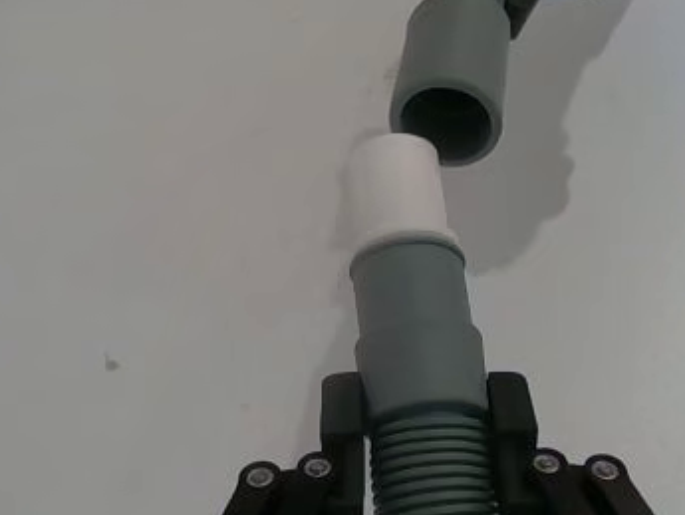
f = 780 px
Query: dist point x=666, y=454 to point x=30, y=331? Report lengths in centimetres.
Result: about 24.8 centimetres
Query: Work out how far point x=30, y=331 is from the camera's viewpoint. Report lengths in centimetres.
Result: about 32.4 centimetres
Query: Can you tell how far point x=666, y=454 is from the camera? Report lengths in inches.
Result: about 10.0 inches
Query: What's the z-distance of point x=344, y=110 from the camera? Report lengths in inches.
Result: about 14.3 inches
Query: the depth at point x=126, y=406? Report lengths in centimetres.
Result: about 29.9 centimetres
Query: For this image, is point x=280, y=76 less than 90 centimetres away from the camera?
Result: yes
